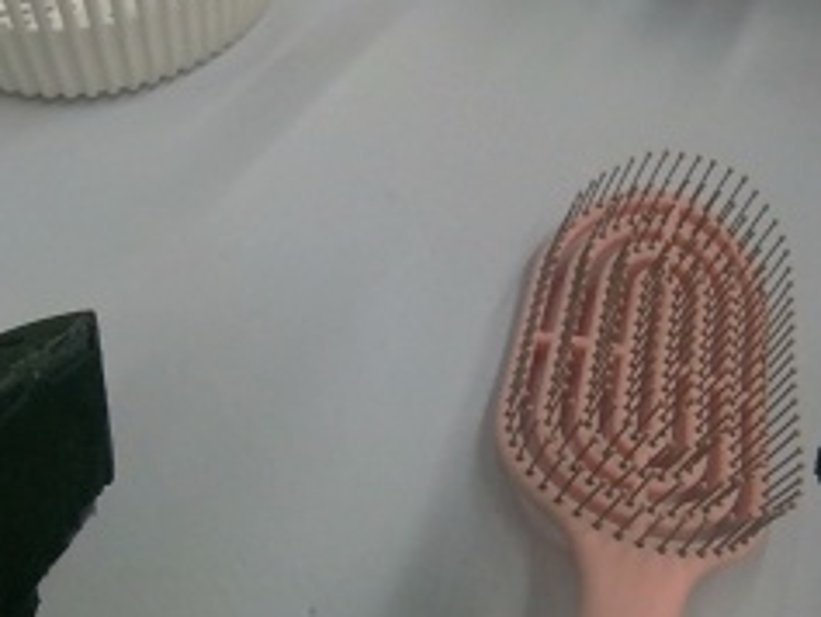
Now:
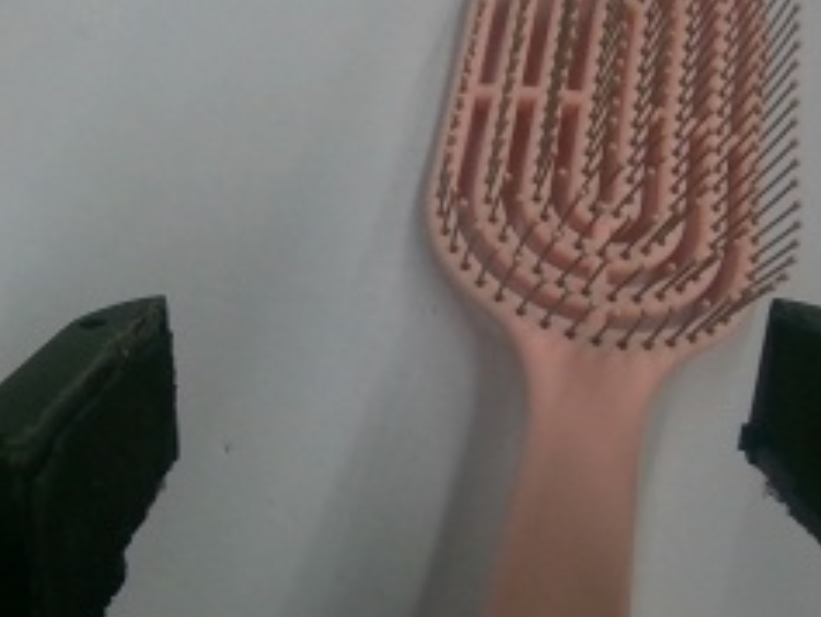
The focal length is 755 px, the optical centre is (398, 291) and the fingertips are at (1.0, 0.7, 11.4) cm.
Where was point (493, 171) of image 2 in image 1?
[552, 400]
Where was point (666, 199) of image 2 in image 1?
[692, 436]
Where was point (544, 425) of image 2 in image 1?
[596, 613]
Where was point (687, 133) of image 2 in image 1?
[708, 386]
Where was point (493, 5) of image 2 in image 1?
[554, 272]
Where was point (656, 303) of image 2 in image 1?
[687, 519]
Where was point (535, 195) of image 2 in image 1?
[586, 423]
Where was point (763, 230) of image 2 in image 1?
[773, 470]
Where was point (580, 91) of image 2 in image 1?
[621, 345]
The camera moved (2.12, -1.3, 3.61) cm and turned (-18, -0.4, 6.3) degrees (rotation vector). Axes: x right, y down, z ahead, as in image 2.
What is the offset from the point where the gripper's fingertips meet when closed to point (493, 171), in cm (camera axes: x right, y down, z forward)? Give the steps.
Match in image 1: (552, 400)
Lens distortion: small
With the camera's turn undone = (552, 400) rotated by (18, 0.4, -6.3) degrees = (557, 143)
Disparity in x = 557 − 493 = 64 px
Pixels from centre = 557 − 398 = 159 px
Depth = (focal length × move right − pixels from centre × move ahead) ÷ disparity = (755 × 2.12 − 159 × 3.61) ÷ 64 = (1600.6 − 573.99) ÷ 64 = 1026.61 ÷ 64 = 16.0 cm
Right of the camera = (x − centre x) × depth ÷ focal length = (493 − 398) × 16.0 ÷ 755 = 2.0 cm
Down from the camera = (y − centre y) × depth ÷ focal length = (171 − 291) × 16.0 ÷ 755 = -2.5 cm
From the fingertips = (right, down, depth) − fingertips = (2.0, -2.5, 16.0) − (1.0, 0.7, 11.4) = (1.0, -3.2, 4.6) cm
Between the fingers? no
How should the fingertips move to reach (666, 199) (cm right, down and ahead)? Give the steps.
Match in image 1: (692, 436)
Lens distortion: small
With the camera's turn undone = (692, 436) rotated by (18, 0.4, -6.3) degrees = (698, 164)
Disparity in y = 164 − 199 = -35 px
Pixels from centre = 164 − 291 = -127 px
Depth = (focal length × move down − pixels from centre × move ahead) ÷ disparity = (755 × (-1.3) − (-127) × 3.61) ÷ (-35) = (-981.5 − (-458.47)) ÷ (-35) = -523.03 ÷ (-35) = 14.9 cm
Right of the camera = (x − centre x) × depth ÷ focal length = (666 − 398) × 14.9 ÷ 755 = 5.3 cm
Down from the camera = (y − centre y) × depth ÷ focal length = (199 − 291) × 14.9 ÷ 755 = -1.8 cm
From the fingertips = (right, down, depth) − fingertips = (5.3, -1.8, 14.9) − (1.0, 0.7, 11.4) = (4.3, -2.5, 3.5) cm
Between the fingers? no
